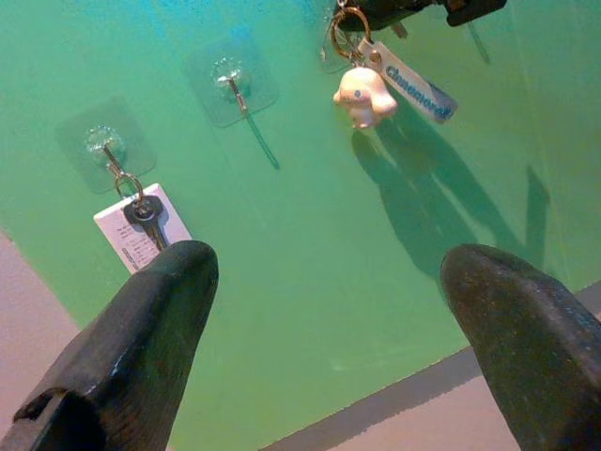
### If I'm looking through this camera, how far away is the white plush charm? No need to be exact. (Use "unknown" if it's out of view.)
26cm

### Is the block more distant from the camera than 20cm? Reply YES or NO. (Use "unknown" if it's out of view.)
unknown

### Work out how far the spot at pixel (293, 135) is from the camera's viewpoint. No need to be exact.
30cm

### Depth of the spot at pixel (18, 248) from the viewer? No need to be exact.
29cm

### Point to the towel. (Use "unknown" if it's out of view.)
unknown

